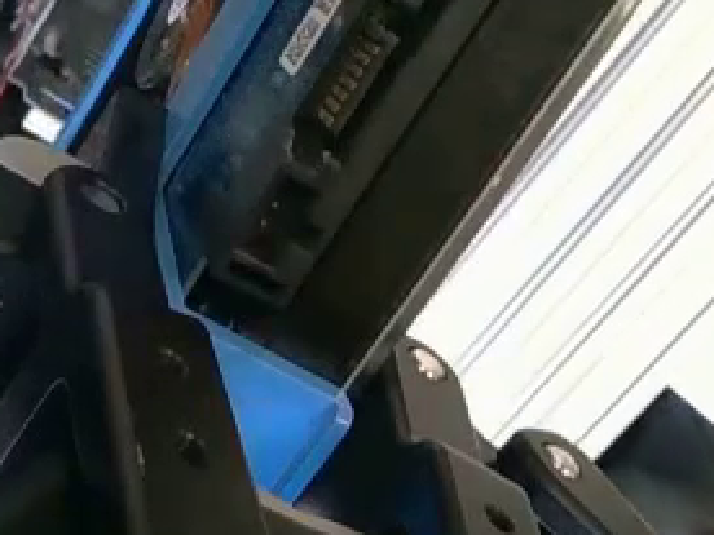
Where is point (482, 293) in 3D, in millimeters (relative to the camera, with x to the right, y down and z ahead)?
(57, 12, 495)

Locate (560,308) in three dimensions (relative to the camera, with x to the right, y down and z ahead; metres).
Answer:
(0.094, 0.019, 0.506)

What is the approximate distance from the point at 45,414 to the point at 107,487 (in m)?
0.019

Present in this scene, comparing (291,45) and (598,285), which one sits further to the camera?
(598,285)

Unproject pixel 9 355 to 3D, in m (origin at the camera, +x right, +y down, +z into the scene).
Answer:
(-0.036, 0.009, 0.104)

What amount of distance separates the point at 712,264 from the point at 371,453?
426 millimetres

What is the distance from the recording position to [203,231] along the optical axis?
12.0cm

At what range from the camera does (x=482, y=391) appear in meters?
0.519

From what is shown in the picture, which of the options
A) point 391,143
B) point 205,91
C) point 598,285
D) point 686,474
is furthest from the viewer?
point 686,474

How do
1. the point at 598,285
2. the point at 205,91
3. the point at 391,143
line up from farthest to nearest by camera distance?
the point at 598,285 → the point at 205,91 → the point at 391,143

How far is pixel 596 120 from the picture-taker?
465 millimetres

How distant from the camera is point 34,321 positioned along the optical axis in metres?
0.104

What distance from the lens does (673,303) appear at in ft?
1.696

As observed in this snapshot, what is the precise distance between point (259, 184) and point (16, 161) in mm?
29

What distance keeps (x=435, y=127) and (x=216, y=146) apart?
0.100ft

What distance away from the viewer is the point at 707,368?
0.676 metres

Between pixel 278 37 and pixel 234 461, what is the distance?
6.3 centimetres

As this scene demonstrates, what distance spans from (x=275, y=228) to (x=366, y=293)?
13mm

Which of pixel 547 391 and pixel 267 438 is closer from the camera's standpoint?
pixel 267 438

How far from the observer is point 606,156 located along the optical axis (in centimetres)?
47.5

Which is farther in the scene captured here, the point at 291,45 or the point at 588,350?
the point at 588,350

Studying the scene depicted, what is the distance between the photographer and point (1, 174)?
0.110 meters

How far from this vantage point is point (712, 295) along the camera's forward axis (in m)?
0.521
